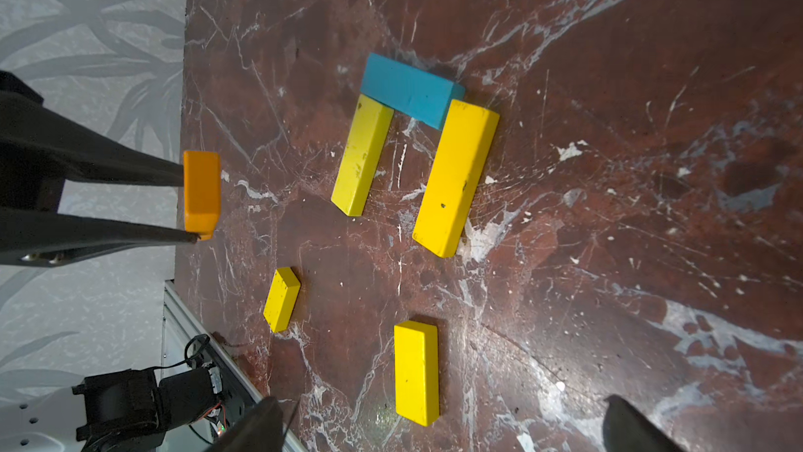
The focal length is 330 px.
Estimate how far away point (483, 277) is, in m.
0.216
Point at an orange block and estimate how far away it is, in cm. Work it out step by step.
Location: (202, 163)
Edges: (201, 151), (201, 239)
Size in the image = 239 − 151 = 88 px
Physical size ≈ 4.0 cm
Distance = focal length × physical size / size in the image = 330 × 4.0 / 88 = 15.0 cm
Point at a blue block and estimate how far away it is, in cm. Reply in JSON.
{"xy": [406, 89], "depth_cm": 23.6}
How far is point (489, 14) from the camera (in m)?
0.211
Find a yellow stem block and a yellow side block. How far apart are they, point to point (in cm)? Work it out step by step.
Yellow stem block: at (416, 336), depth ≈ 23.3 cm
Yellow side block: at (469, 124), depth ≈ 20.3 cm
Difference in the image plane ≈ 13.4 cm
Depth difference = 23.3 − 20.3 = 3.0 cm
Straight-line distance = √(difference in the image plane² + depth difference²) = √(13.4² + 3.0²) = 13.7 cm
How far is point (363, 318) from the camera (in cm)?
29.0
